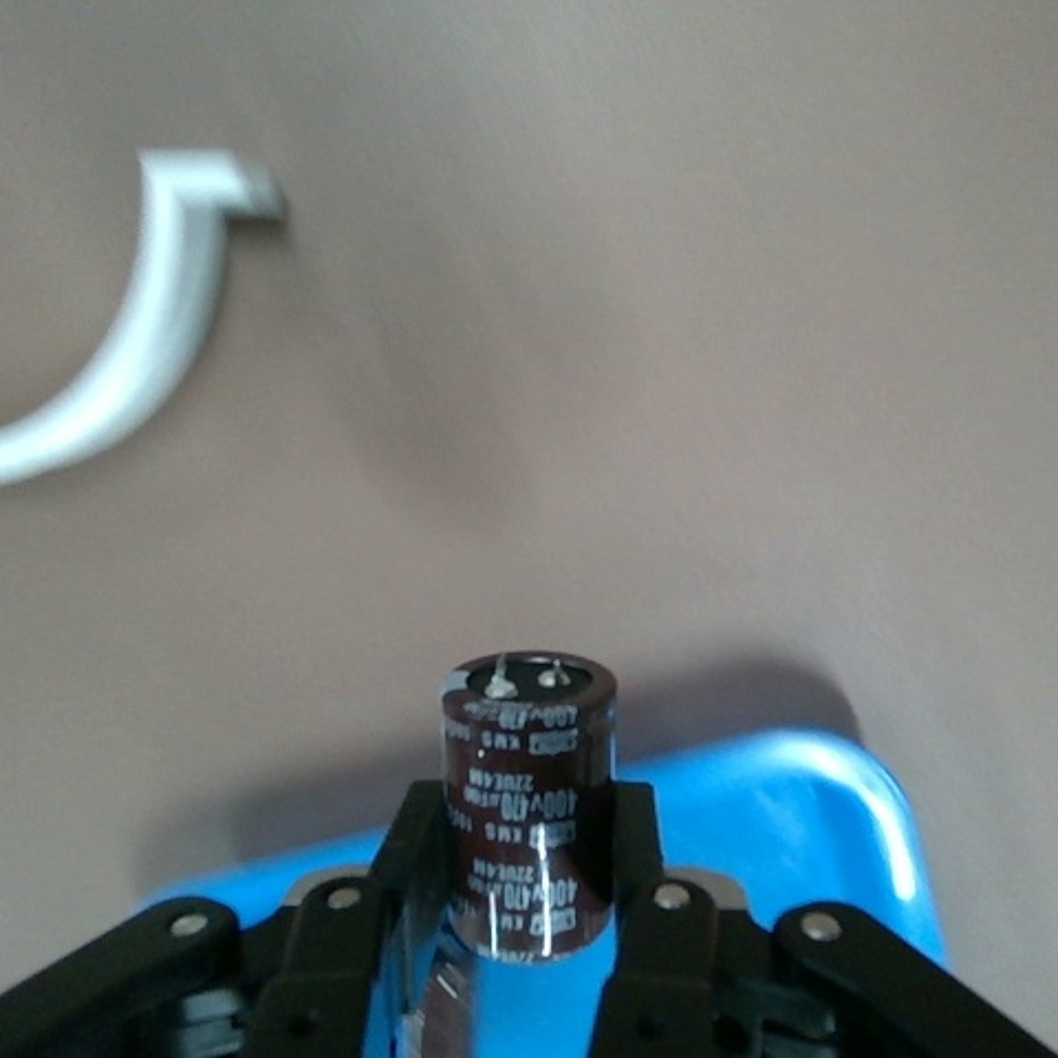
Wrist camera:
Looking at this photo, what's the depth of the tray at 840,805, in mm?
272 millimeters

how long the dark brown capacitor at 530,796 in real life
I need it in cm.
5.1 centimeters

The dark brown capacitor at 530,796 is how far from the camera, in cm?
13.6 centimeters

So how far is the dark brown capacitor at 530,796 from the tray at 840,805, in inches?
6.7 inches

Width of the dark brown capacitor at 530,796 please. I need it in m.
0.027 meters

